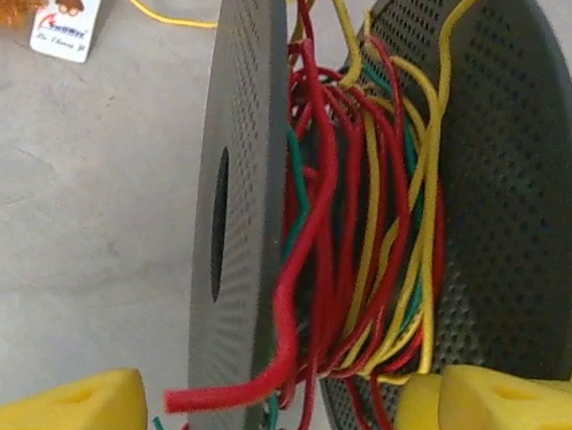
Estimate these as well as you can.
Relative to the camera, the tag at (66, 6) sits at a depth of 29 cm.
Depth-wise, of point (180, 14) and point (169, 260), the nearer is point (169, 260).
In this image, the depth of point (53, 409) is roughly 8 cm.
